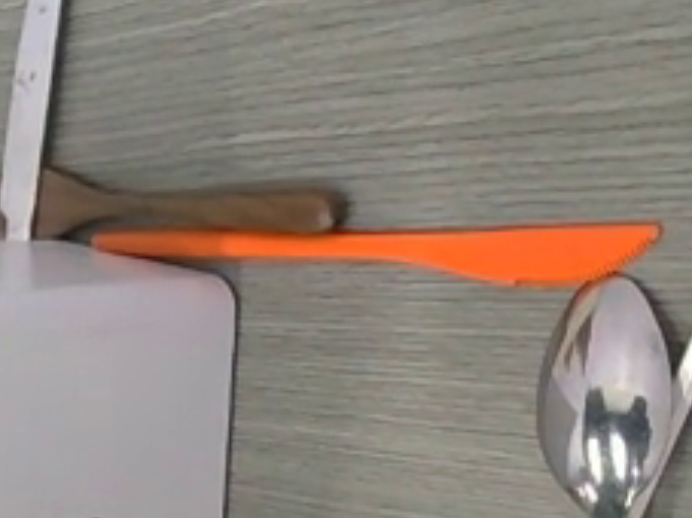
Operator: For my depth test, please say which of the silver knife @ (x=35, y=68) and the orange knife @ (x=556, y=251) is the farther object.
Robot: Probably the silver knife.
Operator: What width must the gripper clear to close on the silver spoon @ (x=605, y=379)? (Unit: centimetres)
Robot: About 3.2 cm.
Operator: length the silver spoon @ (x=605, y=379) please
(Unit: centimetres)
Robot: close to 5.2 cm
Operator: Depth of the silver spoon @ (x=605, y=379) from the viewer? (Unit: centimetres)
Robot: 27.3 cm, roughly.
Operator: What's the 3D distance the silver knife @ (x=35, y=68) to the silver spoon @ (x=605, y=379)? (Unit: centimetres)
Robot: My estimate is 22.2 cm.
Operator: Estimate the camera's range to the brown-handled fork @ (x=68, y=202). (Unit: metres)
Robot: Maybe 0.384 m.
